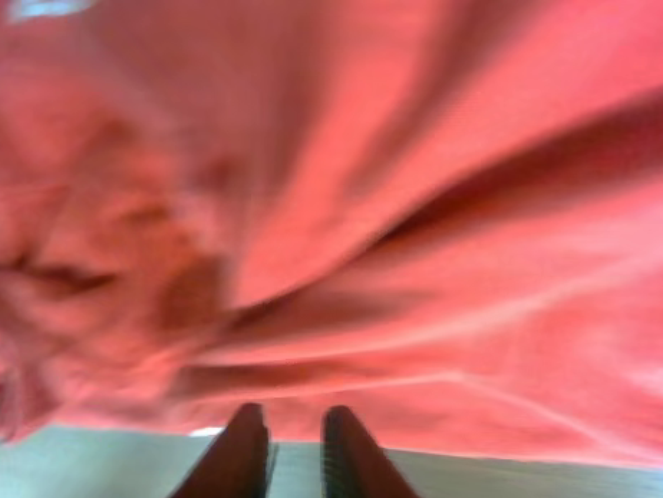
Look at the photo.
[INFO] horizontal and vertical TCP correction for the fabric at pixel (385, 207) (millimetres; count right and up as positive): [+30, +22]
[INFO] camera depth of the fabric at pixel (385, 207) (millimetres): 153
